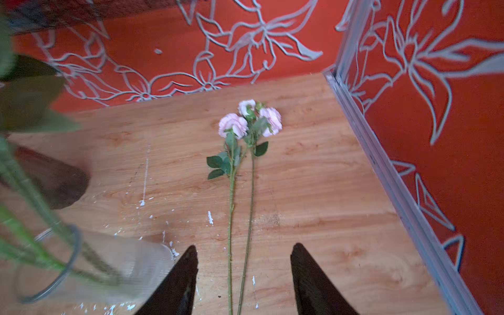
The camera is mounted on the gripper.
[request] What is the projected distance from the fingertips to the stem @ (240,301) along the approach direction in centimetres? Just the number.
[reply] 10
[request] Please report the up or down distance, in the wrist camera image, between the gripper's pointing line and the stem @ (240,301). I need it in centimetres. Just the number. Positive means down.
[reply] 26
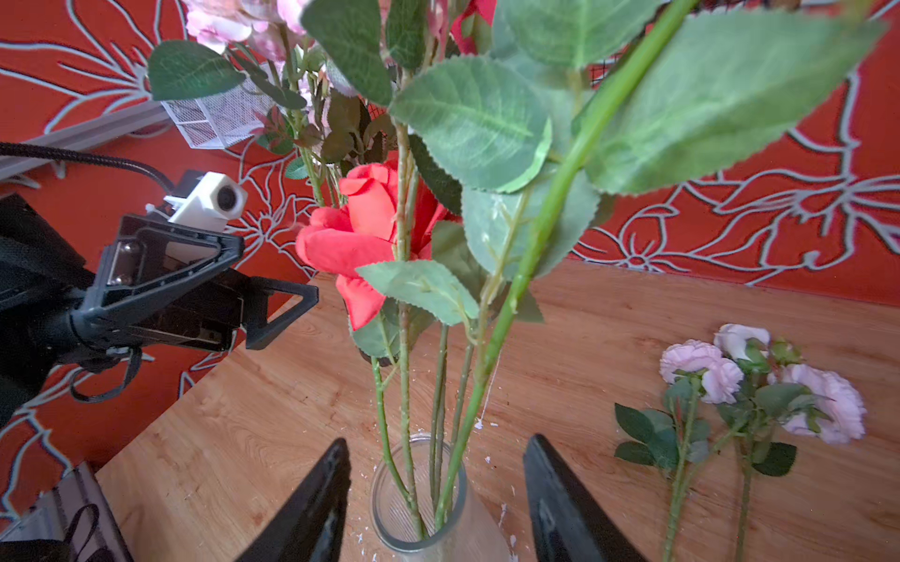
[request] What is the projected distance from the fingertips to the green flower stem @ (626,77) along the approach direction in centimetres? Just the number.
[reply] 2
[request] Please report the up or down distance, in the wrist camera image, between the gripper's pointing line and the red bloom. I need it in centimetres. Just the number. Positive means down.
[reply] -3
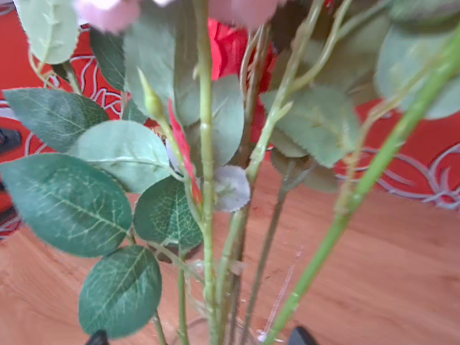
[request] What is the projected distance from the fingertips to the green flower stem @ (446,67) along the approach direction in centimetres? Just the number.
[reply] 3
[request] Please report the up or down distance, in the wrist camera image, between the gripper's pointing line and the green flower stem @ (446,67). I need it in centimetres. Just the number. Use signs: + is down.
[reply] -7
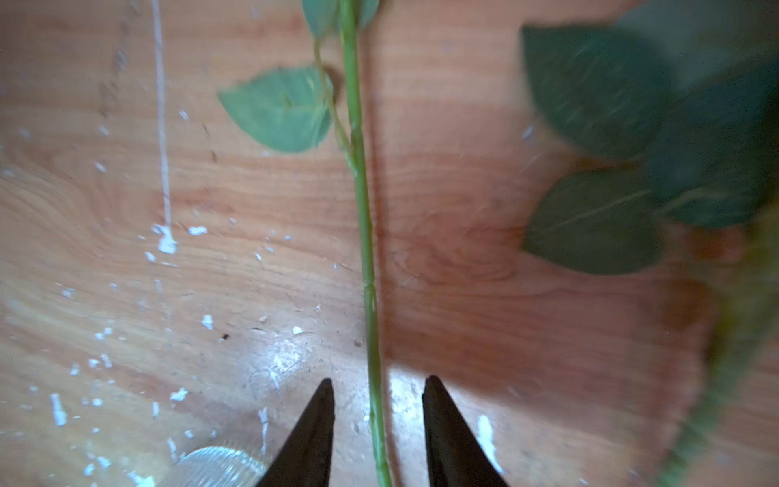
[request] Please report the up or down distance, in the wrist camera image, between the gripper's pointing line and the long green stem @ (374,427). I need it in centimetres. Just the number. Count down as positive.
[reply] 3
